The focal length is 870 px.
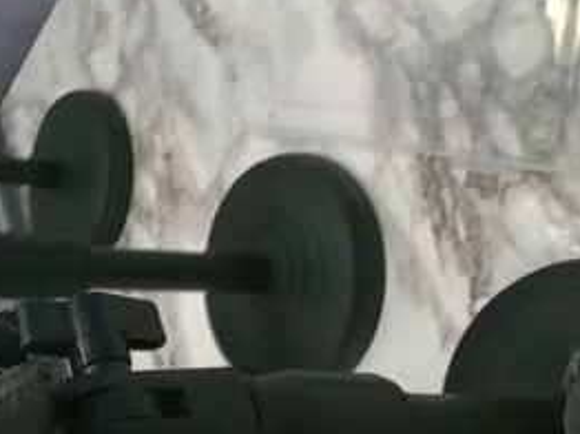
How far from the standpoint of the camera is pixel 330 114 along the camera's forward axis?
0.390 metres

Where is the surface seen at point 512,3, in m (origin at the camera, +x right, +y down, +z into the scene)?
(0.082, -0.078, 0.319)

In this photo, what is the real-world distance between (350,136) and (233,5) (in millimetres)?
117

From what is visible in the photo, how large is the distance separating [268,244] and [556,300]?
148mm

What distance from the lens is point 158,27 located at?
50.5 centimetres

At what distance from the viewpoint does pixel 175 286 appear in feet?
1.159

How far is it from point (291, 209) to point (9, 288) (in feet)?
0.420

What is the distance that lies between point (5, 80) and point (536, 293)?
1.793 feet

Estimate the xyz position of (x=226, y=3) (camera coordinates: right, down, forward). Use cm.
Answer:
(-3.2, -10.9, 45.5)

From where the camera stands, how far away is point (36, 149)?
1.862ft

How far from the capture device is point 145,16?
51.7 centimetres

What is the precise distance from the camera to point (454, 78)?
338 mm

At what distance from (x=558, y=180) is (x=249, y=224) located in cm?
15.4

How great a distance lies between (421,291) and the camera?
342 millimetres

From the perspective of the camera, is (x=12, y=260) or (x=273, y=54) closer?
(x=12, y=260)

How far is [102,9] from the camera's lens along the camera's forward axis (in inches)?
21.84

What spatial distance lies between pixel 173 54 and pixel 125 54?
0.176ft

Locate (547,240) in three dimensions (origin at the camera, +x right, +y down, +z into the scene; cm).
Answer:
(9.1, 0.8, 30.0)

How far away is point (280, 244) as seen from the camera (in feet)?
1.264

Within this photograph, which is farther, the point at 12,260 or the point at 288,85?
the point at 288,85
